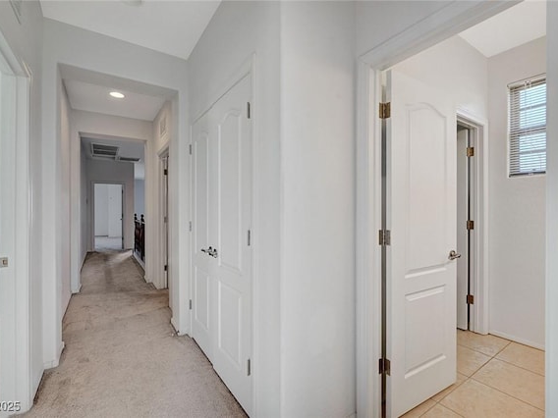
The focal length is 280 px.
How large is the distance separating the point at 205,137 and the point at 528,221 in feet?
9.84

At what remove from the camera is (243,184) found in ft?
5.74

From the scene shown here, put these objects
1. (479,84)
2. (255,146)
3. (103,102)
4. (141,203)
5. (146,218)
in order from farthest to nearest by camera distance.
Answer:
(141,203) → (146,218) → (103,102) → (479,84) → (255,146)

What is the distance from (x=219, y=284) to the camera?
2.08m

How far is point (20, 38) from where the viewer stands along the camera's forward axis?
5.24 feet

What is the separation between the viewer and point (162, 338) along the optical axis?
107 inches

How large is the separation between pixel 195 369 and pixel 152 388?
32cm

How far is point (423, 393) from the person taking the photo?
1816mm

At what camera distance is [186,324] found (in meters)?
2.80

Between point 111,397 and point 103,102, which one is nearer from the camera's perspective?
point 111,397

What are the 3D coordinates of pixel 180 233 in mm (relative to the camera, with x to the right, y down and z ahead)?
(-974, 237, 2785)

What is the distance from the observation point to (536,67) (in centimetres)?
254

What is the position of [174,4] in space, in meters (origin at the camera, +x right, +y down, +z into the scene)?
(-0.76, -1.49, 2.05)

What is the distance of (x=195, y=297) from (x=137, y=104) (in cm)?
277

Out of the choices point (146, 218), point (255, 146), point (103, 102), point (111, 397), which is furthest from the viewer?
point (146, 218)

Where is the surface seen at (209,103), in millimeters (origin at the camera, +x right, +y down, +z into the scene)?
(-547, -834, 2228)

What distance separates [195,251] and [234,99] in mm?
1434

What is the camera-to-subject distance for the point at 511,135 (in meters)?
2.72

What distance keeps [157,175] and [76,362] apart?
2786 mm

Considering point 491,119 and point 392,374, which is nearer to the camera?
point 392,374

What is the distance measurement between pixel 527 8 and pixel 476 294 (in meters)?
2.49

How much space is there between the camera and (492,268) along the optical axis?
2.86m

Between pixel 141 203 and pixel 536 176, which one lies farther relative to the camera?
pixel 141 203
